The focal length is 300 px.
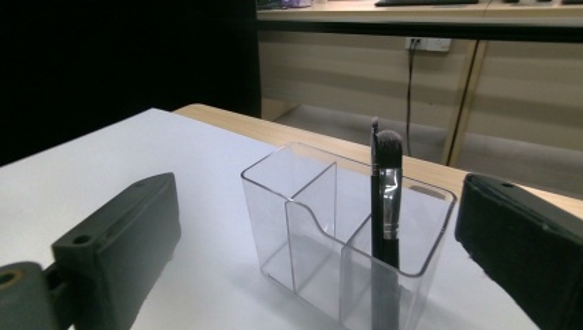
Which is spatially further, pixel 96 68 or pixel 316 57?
pixel 316 57

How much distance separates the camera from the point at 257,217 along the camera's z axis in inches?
8.64

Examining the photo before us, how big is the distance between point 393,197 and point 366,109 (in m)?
1.407

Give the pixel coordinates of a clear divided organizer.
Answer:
(312, 227)

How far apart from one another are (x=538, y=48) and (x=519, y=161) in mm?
598

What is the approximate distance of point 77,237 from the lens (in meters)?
0.058

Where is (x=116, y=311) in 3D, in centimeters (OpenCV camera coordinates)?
(-3.6, 3.1, 6.2)

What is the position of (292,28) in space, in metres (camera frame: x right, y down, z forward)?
(0.004, -0.510, 1.117)

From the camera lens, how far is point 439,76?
4.172 ft

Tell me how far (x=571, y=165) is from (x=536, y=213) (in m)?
1.807

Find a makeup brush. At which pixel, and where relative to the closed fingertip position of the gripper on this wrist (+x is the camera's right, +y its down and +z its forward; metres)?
[387, 200], offset (0.052, 0.016, 0.078)

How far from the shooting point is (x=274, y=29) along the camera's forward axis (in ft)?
3.841

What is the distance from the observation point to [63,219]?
1.108 ft

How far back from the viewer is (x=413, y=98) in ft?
4.508

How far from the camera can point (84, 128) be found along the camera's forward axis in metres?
0.824

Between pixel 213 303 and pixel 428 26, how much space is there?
0.936m

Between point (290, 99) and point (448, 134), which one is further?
point (290, 99)

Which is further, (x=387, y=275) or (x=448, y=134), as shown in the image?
(x=448, y=134)

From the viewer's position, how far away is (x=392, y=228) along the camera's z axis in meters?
0.189
